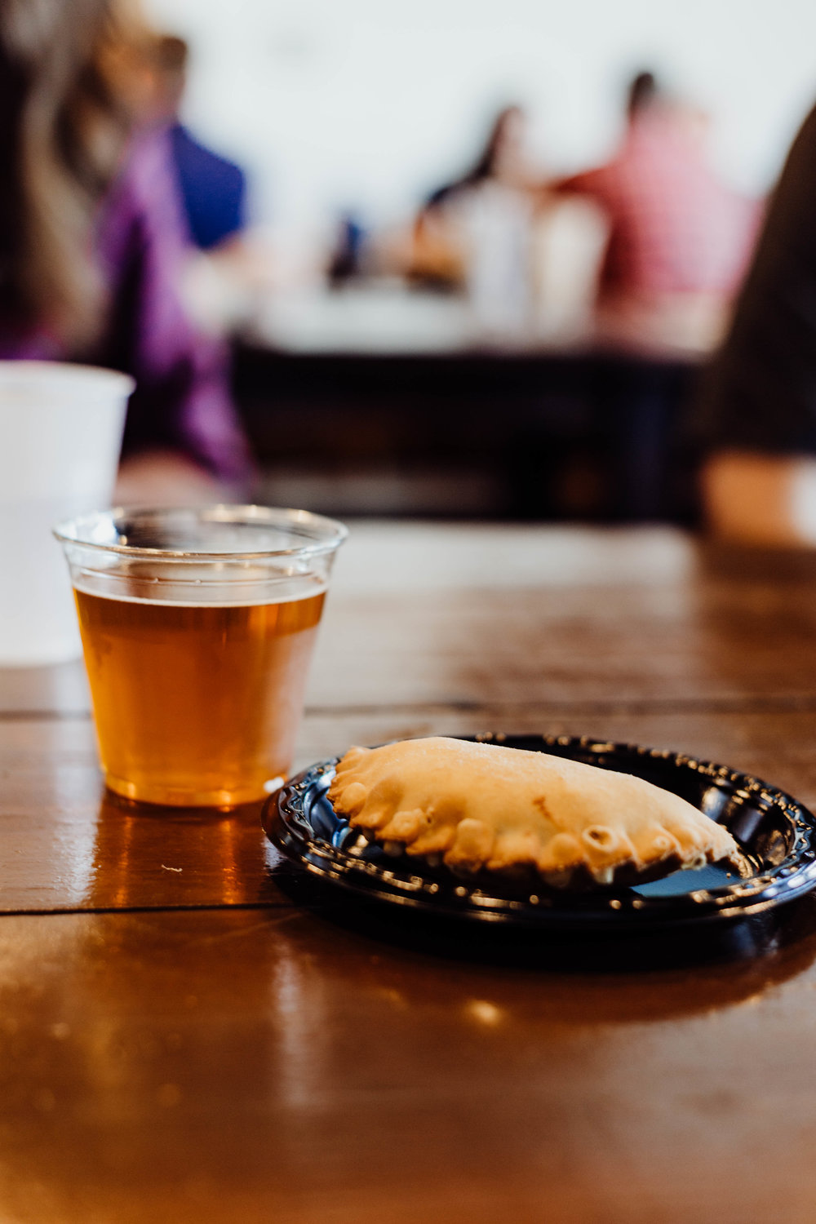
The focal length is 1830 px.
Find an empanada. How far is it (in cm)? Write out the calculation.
Location: (520, 812)
Opposite edges: (333, 782), (737, 849)
Apparent span = sqrt((737 - 333)^2 + (849 - 782)^2) = 410 px
Real span: about 10.8 cm
Depth = focal length * real span / apparent span = 1830 * 10.8 / 410 = 48.2 cm
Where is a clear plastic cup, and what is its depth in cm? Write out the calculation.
Location: (200, 643)
Opposite edges: (185, 804), (210, 508)
Apparent span = sqrt((210 - 185)^2 + (804 - 508)^2) = 297 px
Real span: about 9.1 cm
Depth = focal length * real span / apparent span = 1830 * 9.1 / 297 = 56.1 cm
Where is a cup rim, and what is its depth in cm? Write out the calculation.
Location: (210, 514)
Opposite edges: (53, 531), (347, 531)
Apparent span = 347 - 53 = 294 px
Real span: about 9.9 cm
Depth = focal length * real span / apparent span = 1830 * 9.9 / 294 = 61.6 cm
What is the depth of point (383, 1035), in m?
0.443
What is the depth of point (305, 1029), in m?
0.445
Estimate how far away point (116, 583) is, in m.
0.555
